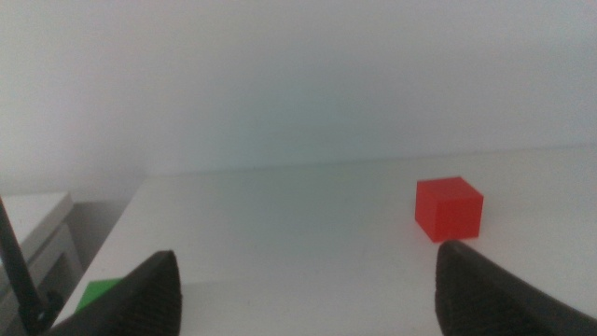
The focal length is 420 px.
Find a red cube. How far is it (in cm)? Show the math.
Pixel: (449, 209)
Opposite edges: (415, 209), (481, 209)
Size in pixels = 481 - 415 = 66 px
Physical size: about 7.0 cm
Distance from the camera = focal length * physical size / size in pixels = 420 * 7.0 / 66 = 44.5 cm
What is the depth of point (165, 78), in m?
0.608
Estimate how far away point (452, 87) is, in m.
0.627
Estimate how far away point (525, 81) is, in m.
0.626
